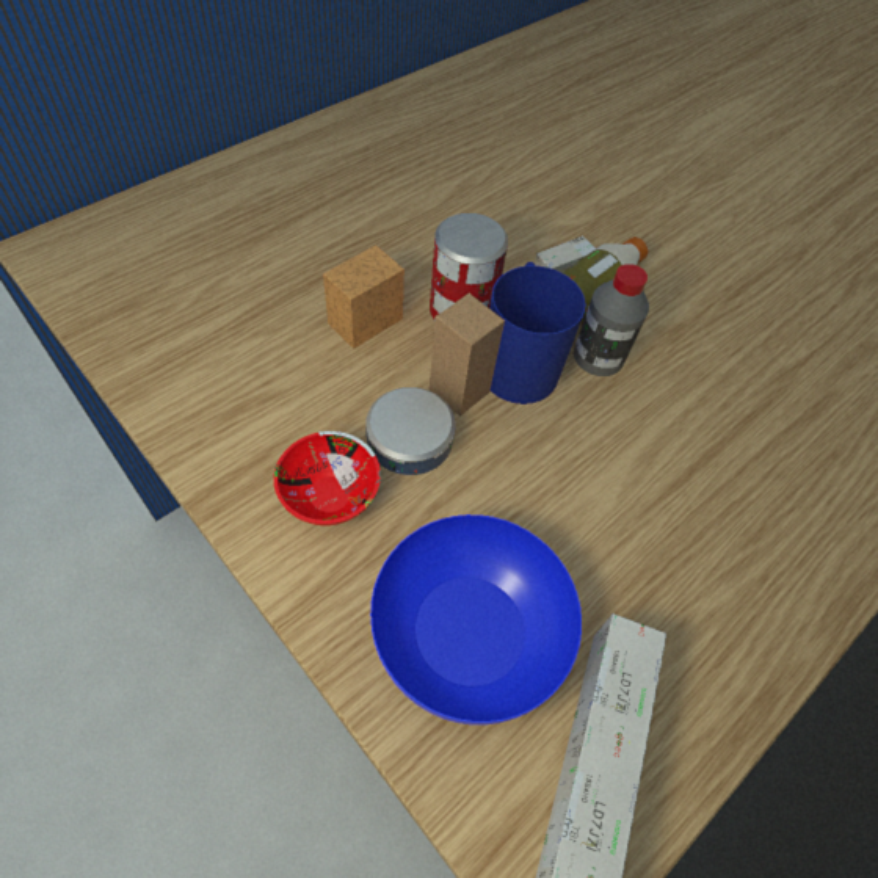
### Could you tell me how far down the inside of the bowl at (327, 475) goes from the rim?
3.5 cm

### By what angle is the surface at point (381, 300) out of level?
90 degrees

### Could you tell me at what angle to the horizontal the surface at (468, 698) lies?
31 degrees

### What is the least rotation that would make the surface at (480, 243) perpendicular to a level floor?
90 degrees

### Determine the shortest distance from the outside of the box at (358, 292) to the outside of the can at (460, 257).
3.1 cm

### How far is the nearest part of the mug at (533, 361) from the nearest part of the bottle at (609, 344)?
2.2 cm

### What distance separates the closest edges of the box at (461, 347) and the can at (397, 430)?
1.4 cm

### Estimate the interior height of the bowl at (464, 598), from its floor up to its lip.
4.9 cm

